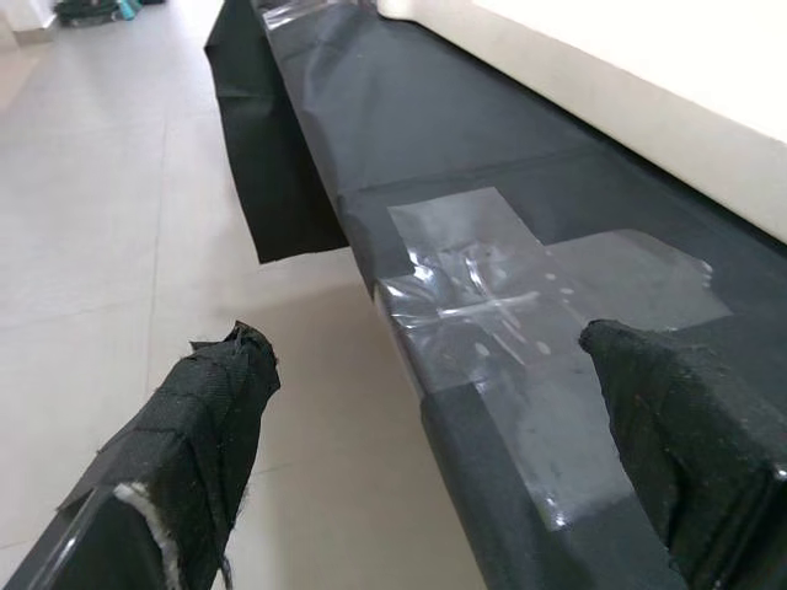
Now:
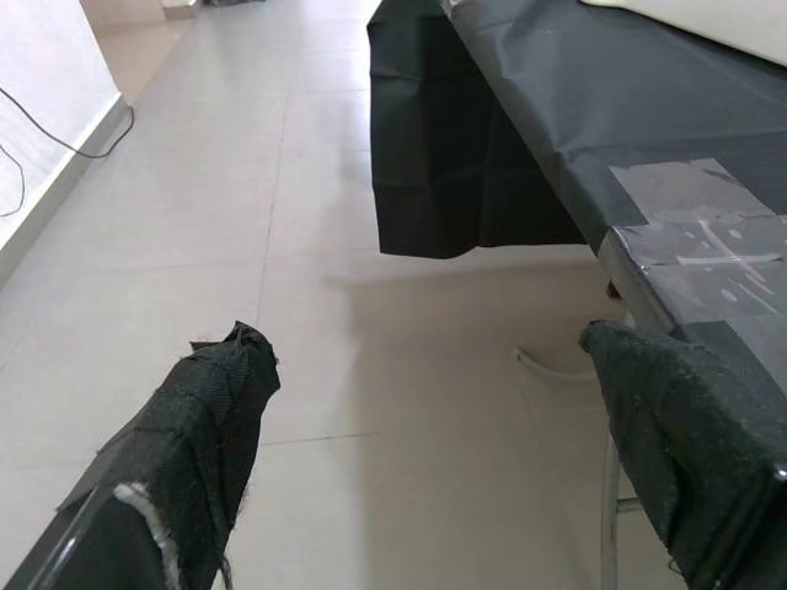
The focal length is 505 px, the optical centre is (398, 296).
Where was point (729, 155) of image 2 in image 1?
[511, 180]
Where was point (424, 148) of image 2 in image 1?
[293, 168]
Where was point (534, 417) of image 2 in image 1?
hidden
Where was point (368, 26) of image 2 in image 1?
[205, 48]
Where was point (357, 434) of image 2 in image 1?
[265, 472]
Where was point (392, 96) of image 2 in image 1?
[248, 116]
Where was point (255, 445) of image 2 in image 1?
on the gripper
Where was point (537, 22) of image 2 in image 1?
[348, 44]
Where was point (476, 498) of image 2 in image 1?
[393, 517]
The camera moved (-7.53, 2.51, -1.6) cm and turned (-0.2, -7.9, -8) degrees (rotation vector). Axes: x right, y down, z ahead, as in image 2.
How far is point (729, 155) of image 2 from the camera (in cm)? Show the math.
Match in image 1: (511, 180)
Lens distortion: small
Corrected for the turn = (511, 180) rotated by (0.2, 7.9, 8) degrees = (603, 196)
Parallax in x = 603 − 729 = -126 px
Pixels from centre = 603 − 398 = 205 px
Depth = (focal length × move right − pixels from centre × move ahead) / parallax = (505 × (-7.53) − 205 × (-1.6)) / (-126) = (-3802.65 − (-328)) / (-126) = -3474.65 / (-126) = 27.6 cm
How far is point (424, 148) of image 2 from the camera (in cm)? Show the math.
Match in image 1: (293, 168)
Lens distortion: small
Corrected for the turn = (293, 168) rotated by (0.2, 7.9, 8) degrees = (382, 160)
Parallax in x = 382 − 424 = -42 px
Pixels from centre = 382 − 398 = -16 px
Depth = (focal length × move right − pixels from centre × move ahead) / parallax = (505 × (-7.53) − (-16) × (-1.6)) / (-42) = (-3802.65 − 25.6) / (-42) = -3828.25 / (-42) = 91.1 cm
